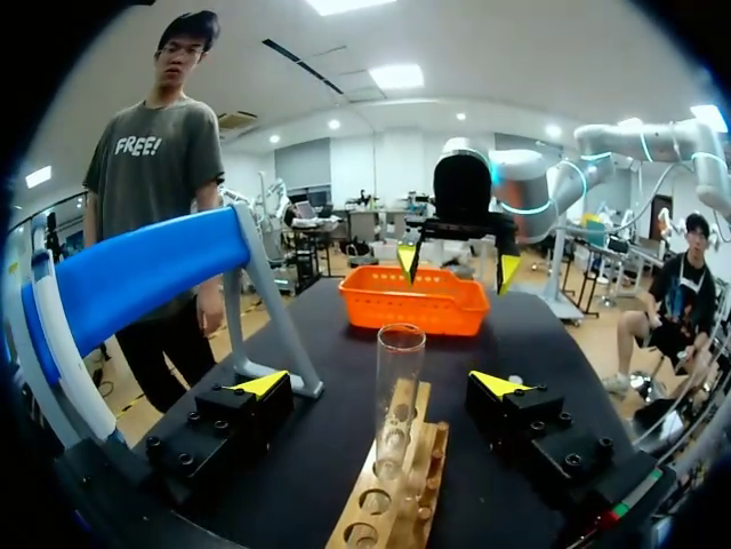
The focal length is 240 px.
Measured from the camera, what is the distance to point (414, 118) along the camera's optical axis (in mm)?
3697

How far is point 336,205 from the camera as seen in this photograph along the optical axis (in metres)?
5.42

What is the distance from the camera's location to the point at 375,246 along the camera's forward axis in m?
3.65

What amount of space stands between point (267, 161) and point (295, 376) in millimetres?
6497

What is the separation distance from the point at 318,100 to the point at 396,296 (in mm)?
3769

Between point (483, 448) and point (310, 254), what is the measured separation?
2.83m

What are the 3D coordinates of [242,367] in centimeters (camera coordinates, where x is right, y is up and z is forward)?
(-22.6, -13.7, 34.6)

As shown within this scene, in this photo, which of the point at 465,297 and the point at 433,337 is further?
the point at 465,297

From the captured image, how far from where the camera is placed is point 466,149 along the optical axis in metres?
0.23

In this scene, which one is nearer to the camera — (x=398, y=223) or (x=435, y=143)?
(x=398, y=223)

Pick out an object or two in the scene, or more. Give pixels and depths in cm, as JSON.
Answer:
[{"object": "test tube", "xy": [399, 388], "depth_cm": 9.9}]

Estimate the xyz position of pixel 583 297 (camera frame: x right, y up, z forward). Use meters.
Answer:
(2.557, -0.148, 2.218)

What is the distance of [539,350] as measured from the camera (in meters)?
0.38

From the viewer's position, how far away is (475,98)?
2.58m

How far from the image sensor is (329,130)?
431.0 centimetres

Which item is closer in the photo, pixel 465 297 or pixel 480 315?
pixel 480 315

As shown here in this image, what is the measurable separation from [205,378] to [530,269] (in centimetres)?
403.0

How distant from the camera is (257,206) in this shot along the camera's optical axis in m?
2.85
